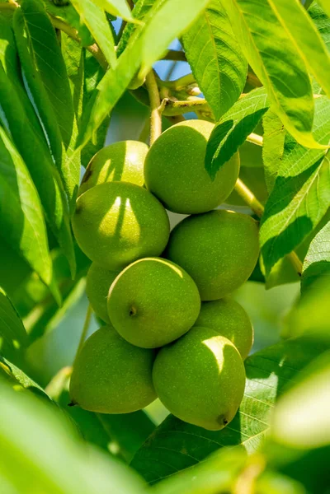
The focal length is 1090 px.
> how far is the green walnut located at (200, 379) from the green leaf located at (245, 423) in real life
5.5 cm
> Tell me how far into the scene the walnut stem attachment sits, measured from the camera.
56.7 cm
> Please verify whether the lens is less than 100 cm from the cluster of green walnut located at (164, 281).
Yes
